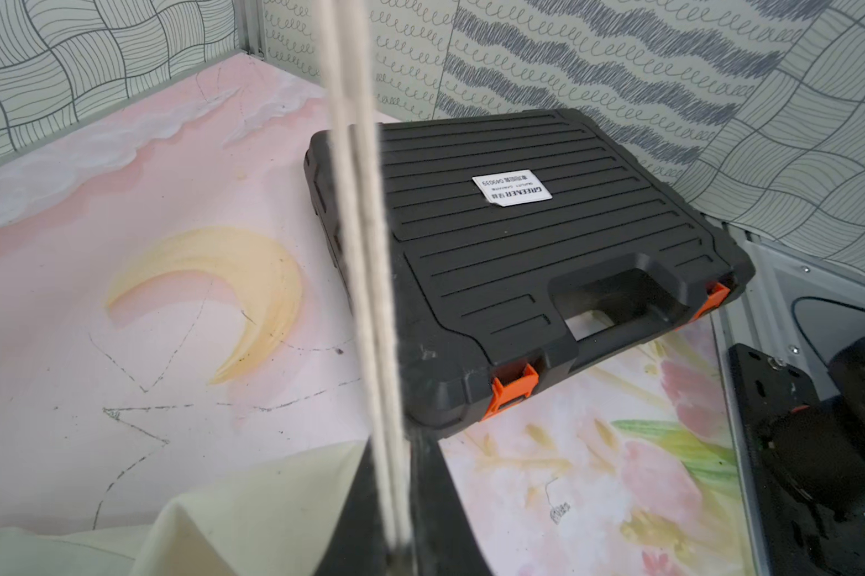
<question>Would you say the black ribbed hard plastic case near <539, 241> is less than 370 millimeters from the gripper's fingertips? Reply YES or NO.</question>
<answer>YES</answer>
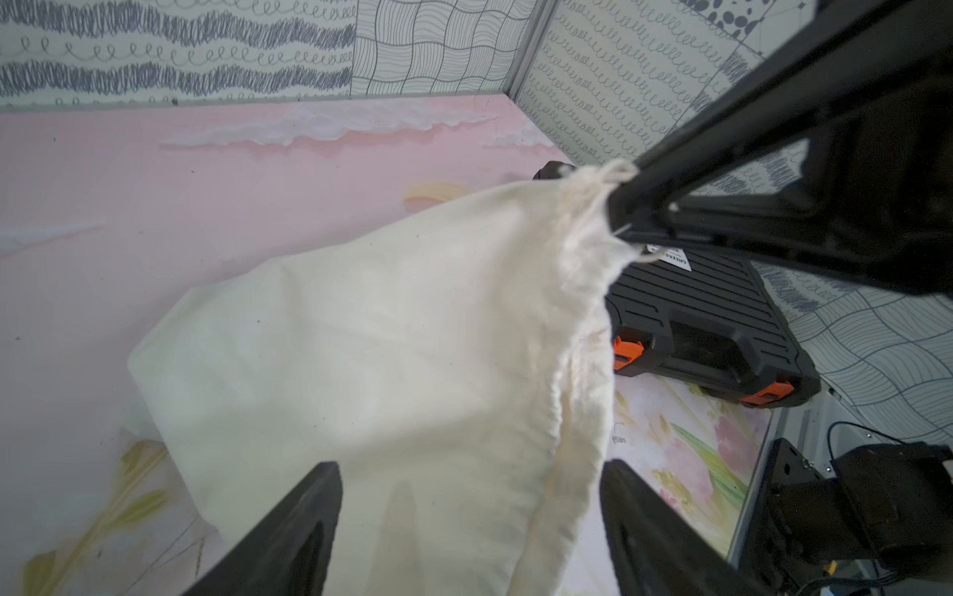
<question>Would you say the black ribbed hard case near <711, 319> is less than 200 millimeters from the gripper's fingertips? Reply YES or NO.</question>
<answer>NO</answer>
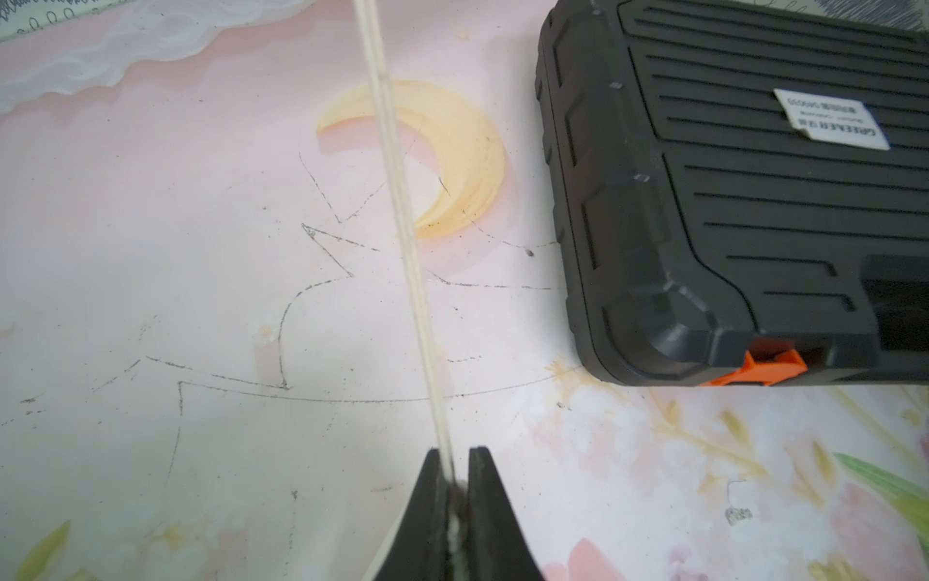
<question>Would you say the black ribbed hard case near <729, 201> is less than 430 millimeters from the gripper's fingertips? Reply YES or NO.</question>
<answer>YES</answer>
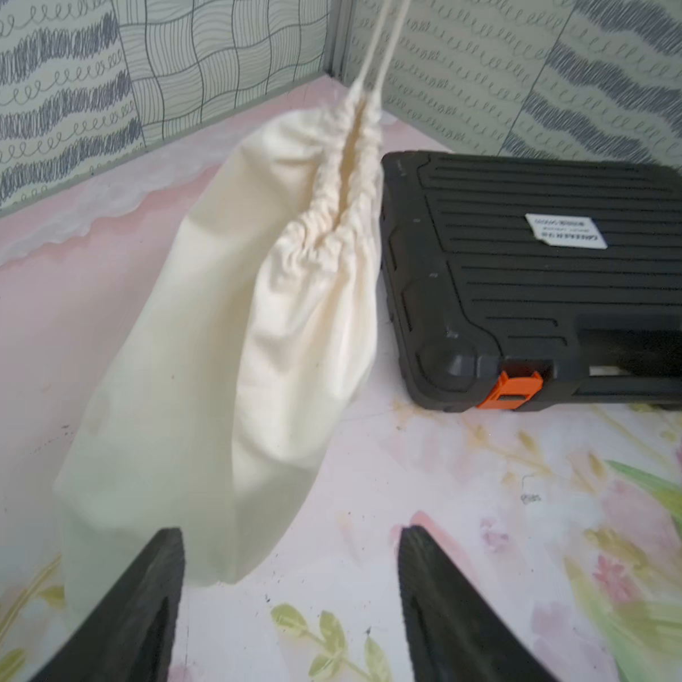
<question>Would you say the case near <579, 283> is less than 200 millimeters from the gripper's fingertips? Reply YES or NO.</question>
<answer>NO</answer>
